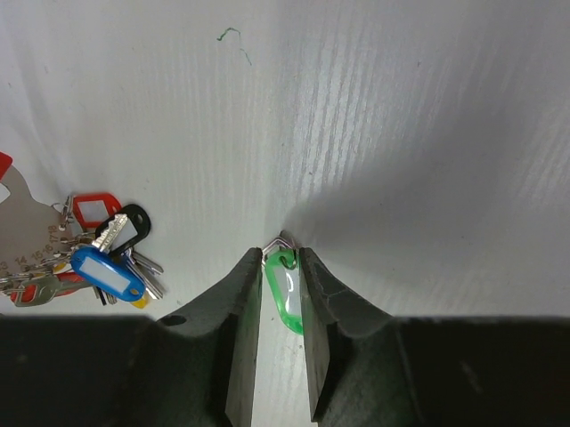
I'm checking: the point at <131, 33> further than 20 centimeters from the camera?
No

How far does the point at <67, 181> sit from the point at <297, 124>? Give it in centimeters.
That's roughly 17.1 centimeters.

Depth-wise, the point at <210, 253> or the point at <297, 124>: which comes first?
the point at <297, 124>

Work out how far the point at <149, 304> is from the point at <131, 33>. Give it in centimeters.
About 16.5 centimeters, straight-line.

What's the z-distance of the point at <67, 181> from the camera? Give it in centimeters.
Depth: 22.3 centimeters.

